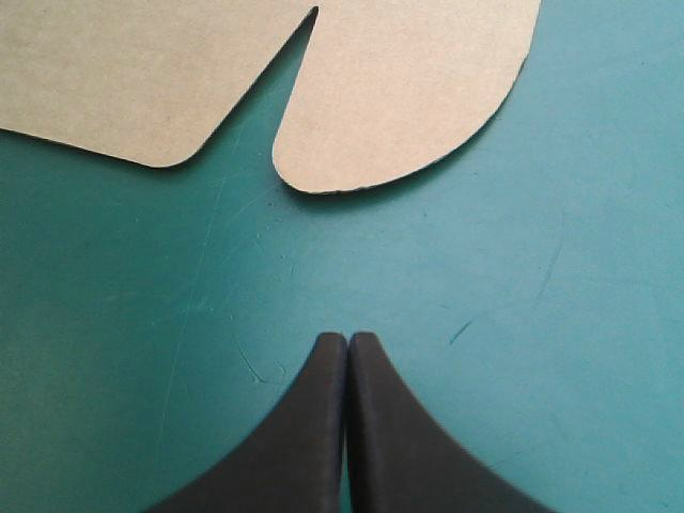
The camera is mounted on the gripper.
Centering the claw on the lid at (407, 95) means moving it 28 mm right and 47 mm up.
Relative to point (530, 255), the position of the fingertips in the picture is lower.
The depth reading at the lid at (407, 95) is 234 mm.
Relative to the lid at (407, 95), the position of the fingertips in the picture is lower.
